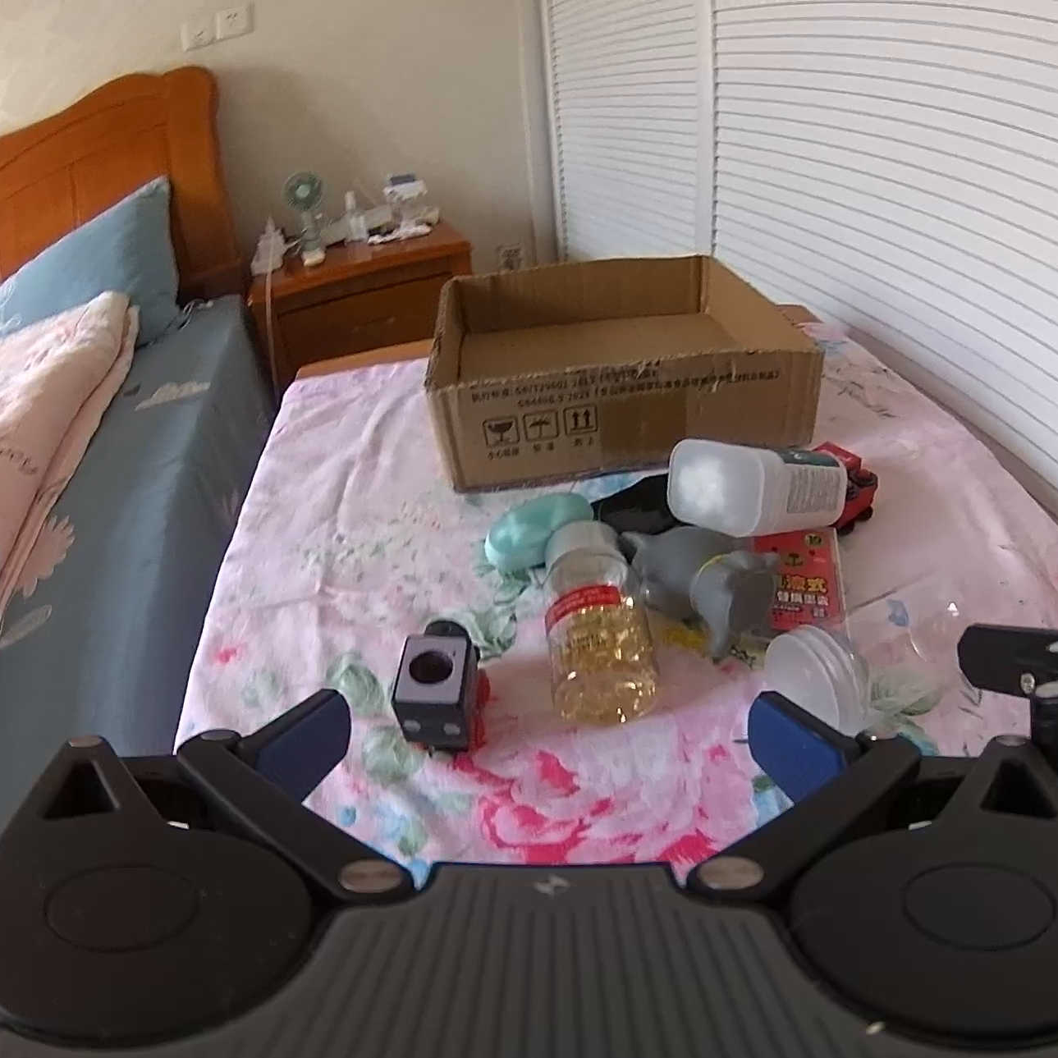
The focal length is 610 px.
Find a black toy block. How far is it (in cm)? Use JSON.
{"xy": [435, 686], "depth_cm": 22.4}
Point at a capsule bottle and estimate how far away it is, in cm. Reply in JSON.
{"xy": [599, 629], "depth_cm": 24.5}
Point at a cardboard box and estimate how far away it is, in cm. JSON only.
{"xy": [624, 411], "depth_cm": 36.5}
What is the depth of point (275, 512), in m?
0.397
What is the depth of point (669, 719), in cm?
26.0
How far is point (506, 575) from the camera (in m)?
0.337
